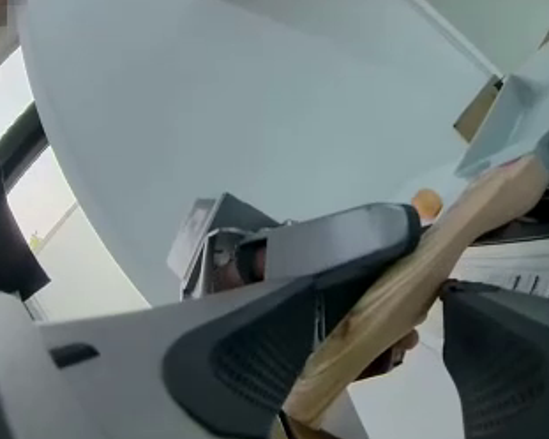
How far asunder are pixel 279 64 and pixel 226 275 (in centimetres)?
138.0

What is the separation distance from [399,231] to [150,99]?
150.1 cm

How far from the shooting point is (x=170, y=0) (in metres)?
1.339

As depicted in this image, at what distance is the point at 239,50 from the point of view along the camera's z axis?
1291 millimetres

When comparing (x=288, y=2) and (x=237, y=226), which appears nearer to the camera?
(x=237, y=226)

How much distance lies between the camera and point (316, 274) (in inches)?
4.73

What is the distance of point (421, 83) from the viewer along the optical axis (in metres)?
1.226

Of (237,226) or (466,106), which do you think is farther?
(466,106)

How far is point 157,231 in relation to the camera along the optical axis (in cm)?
125.7

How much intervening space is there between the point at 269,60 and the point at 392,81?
2.301 feet

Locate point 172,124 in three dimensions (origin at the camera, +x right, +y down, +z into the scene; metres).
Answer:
(-0.514, -0.429, 1.284)

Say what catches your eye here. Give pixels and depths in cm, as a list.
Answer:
- handle [412, 270]: 9.6 cm

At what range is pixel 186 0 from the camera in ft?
4.375

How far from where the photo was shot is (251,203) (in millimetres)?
1243

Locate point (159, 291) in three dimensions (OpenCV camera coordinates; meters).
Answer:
(-0.505, 0.320, 1.238)

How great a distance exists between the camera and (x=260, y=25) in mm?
1295

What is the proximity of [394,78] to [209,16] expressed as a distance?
3.771 ft
